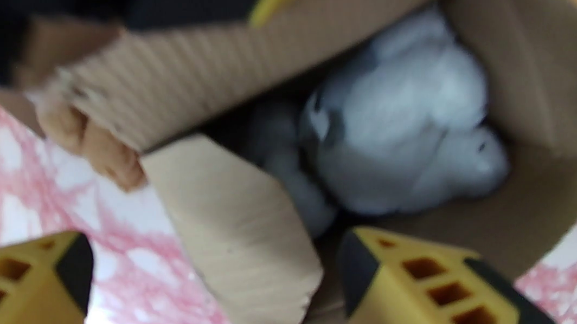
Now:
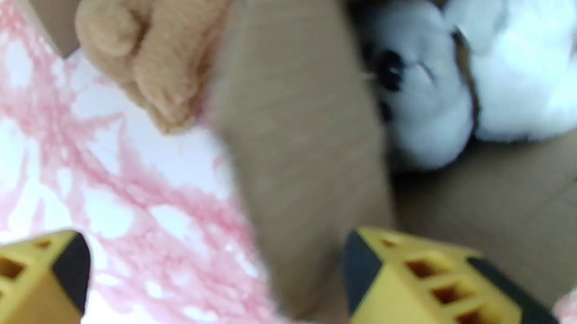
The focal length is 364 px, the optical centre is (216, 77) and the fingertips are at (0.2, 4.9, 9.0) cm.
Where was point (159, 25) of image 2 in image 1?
[93, 118]
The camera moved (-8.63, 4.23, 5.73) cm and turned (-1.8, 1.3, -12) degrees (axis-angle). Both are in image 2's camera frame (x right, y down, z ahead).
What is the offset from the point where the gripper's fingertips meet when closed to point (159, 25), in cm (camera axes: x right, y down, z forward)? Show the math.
In image 1: (93, 118)
Lens distortion: too large to triangulate
Depth by eye ≈ 27.4 cm
Right of the camera = (x - centre x) · depth / focal length = (159 - 216) · 27.4 / 364 = -4.3 cm
Down from the camera = (y - centre y) · depth / focal length = (25 - 77) · 27.4 / 364 = -3.9 cm
From the fingertips = (right, down, depth) - fingertips = (-4.3, -3.9, 27.4) - (0.2, 4.9, 9.0) = (-4.5, -8.8, 18.4) cm
Between the fingers? no
